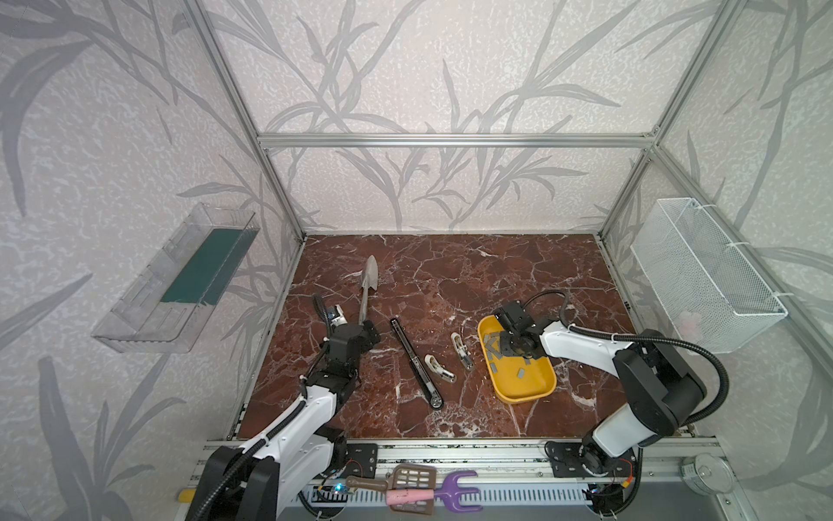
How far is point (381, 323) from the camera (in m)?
0.997
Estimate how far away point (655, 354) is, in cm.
51.0
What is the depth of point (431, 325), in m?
0.994
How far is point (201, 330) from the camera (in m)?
0.610
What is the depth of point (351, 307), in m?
1.030
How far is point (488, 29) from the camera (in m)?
0.769
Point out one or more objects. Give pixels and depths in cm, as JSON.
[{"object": "white slotted cable duct", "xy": [564, 494], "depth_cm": 72.0}, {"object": "round grey metal disc", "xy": [706, 474], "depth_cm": 69.1}, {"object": "white wire mesh basket", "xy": [723, 313], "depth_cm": 61.9}, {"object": "brown toy spatula", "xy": [403, 476], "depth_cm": 74.0}, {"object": "grey toy trowel", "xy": [371, 278], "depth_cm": 107.4}, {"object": "purple toy fork pink handle", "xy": [450, 491], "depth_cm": 69.3}]
